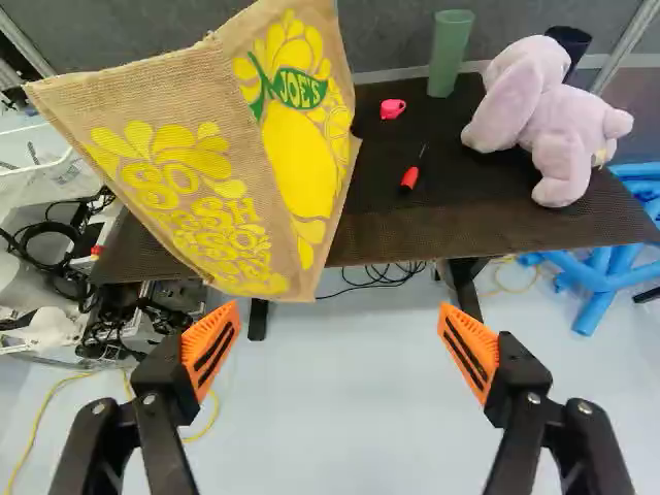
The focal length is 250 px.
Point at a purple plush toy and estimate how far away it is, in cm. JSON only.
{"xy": [552, 119], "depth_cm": 41.9}
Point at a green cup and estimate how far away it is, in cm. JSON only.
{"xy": [451, 52], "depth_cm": 58.7}
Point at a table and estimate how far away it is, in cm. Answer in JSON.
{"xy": [453, 222], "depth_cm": 46.8}
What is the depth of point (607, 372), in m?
0.85
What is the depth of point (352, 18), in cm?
65.8
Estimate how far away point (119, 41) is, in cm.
75.9
